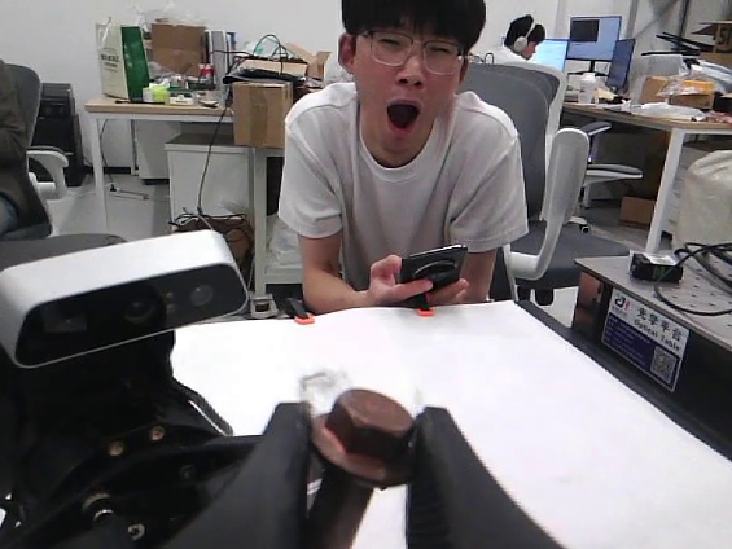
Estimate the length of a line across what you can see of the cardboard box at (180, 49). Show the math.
Actual size ≈ 22.0 cm
Edge pixels: (152, 47), (205, 52)
Apparent size = √((205 − 152)² + (52 − 47)²) = 53 px
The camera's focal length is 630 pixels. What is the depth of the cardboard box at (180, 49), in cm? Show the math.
Distance = focal length × actual size / apparent size = 630 × 22.0 / 53 = 261.5 cm
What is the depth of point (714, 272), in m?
0.70
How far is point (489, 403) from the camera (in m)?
0.55
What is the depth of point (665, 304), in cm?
63.2
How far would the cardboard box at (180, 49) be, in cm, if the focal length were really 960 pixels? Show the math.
Distance = focal length × actual size / apparent size = 960 × 22.0 / 53 = 398.5 cm
